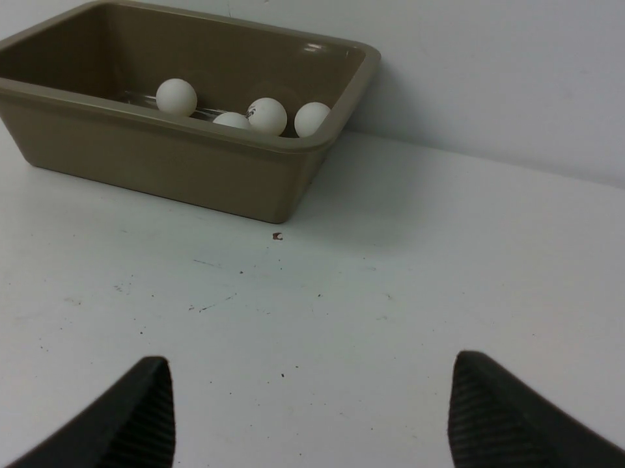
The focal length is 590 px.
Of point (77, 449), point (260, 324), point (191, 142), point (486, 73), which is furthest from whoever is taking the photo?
point (486, 73)

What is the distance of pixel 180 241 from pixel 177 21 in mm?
265

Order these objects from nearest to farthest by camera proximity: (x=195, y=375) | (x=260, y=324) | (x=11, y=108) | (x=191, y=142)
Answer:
(x=195, y=375), (x=260, y=324), (x=191, y=142), (x=11, y=108)

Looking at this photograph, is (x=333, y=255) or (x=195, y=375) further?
(x=333, y=255)

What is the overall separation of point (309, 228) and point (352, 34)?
217mm

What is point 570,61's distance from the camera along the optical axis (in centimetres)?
53.7

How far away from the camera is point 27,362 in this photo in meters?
0.347

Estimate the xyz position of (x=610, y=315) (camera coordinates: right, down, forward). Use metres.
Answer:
(0.212, 0.058, 0.429)

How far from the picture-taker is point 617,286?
0.457 meters

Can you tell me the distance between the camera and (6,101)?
1.492 ft

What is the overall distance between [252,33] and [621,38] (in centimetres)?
32.9

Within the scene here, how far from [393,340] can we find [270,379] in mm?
88

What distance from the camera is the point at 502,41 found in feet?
1.782

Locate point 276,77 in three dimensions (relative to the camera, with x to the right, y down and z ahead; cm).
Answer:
(-3.6, -15.8, 59.6)

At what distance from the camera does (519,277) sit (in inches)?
17.88

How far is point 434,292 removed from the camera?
0.431 m

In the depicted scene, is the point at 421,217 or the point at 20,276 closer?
the point at 20,276

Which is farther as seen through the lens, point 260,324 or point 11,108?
point 11,108

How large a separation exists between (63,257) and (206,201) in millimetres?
117

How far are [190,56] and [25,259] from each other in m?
0.289

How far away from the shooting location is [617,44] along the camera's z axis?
1.702 feet

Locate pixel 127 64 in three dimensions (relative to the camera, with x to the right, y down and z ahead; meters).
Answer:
(-0.198, -0.182, 0.632)

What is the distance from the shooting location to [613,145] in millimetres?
568
